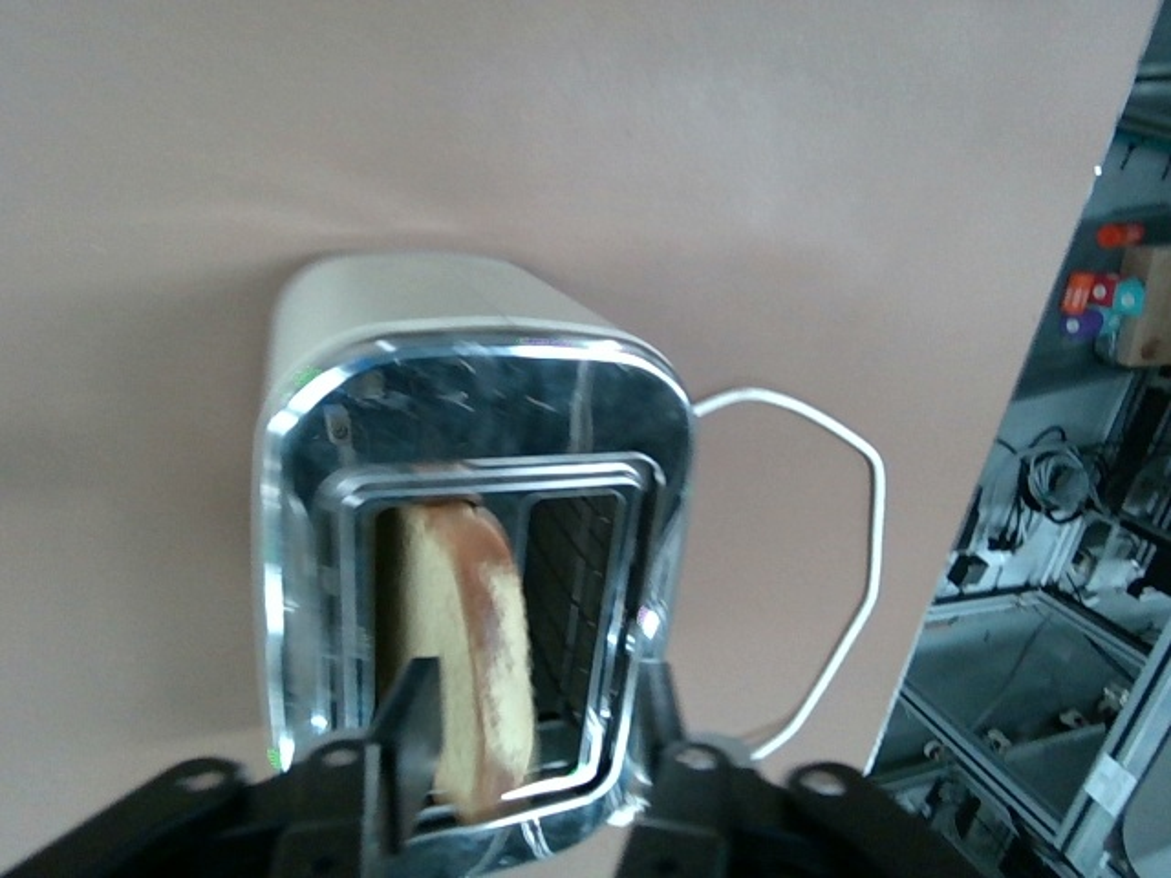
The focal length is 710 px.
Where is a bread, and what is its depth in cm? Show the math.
Position in the image: (472, 642)
Edge pixels: (443, 501), (483, 815)
Size in the image = √((483 − 443)² + (815 − 501)²) = 317 px
Real size ≈ 10.7 cm
Distance = focal length × real size ÷ size in the image = 710 × 10.7 ÷ 317 = 24.0 cm
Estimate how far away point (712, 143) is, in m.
0.412
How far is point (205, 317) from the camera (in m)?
0.347
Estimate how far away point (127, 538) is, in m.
0.373
